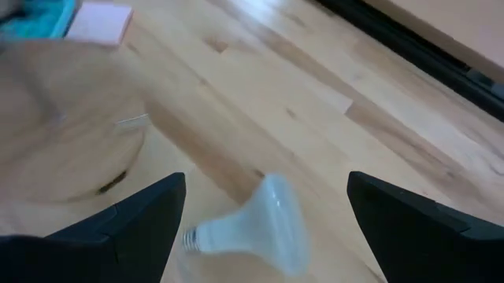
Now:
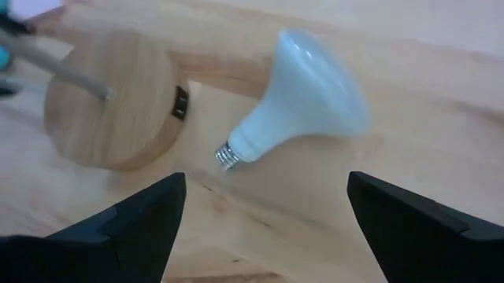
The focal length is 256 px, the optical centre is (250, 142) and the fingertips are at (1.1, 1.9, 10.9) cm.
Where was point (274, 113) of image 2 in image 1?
[239, 229]
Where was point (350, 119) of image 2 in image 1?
[288, 261]
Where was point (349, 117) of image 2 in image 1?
[287, 260]
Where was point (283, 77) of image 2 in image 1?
[255, 208]
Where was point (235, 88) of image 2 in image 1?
[222, 184]
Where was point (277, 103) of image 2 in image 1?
[244, 223]
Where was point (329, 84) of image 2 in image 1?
[282, 231]
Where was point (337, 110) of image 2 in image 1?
[280, 252]
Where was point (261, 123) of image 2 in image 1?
[227, 229]
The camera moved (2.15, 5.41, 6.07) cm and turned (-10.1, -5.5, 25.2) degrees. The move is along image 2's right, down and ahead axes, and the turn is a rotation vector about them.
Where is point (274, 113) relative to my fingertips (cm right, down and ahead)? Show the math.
Match in image 1: (239, 229)
Lens distortion: small
Corrected for the turn = (239, 229) rotated by (10.1, 5.5, -25.2) degrees = (290, 174)
Shift in y = 174 − 113 = 61 px
Pixels from centre = 174 − 142 = 32 px
Depth = (focal length × move down − pixels from centre × move ahead) ÷ shift = (256 × 5.41 − 32 × 6.07) ÷ 61 = (1384.96 − 194.24) ÷ 61 = 1190.72 ÷ 61 = 19.5 cm
Right of the camera = (x − centre x) × depth ÷ focal length = (274 − 250) × 19.5 ÷ 256 = 1.8 cm
Down from the camera = (y − centre y) × depth ÷ focal length = (113 − 142) × 19.5 ÷ 256 = -2.2 cm
From the fingertips = (right, down, depth) − fingertips = (1.8, -2.2, 19.5) − (1.1, 1.9, 10.9) = (0.7, -4.1, 8.6) cm
Between the fingers? no
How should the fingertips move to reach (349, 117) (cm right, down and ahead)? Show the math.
Match in image 1: (287, 260)
Lens distortion: small
Corrected for the turn = (287, 260) rotated by (10.1, 5.5, -25.2) degrees = (345, 182)
Shift in y = 182 − 117 = 65 px
Pixels from centre = 182 − 142 = 40 px
Depth = (focal length × move down − pixels from centre × move ahead) ÷ shift = (256 × 5.41 − 40 × 6.07) ÷ 65 = (1384.96 − 242.8) ÷ 65 = 1142.16 ÷ 65 = 17.6 cm
Right of the camera = (x − centre x) × depth ÷ focal length = (349 − 250) × 17.6 ÷ 256 = 6.8 cm
Down from the camera = (y − centre y) × depth ÷ focal length = (117 − 142) × 17.6 ÷ 256 = -1.7 cm
From the fingertips = (right, down, depth) − fingertips = (6.8, -1.7, 17.6) − (1.1, 1.9, 10.9) = (5.7, -3.6, 6.7) cm
Between the fingers? no
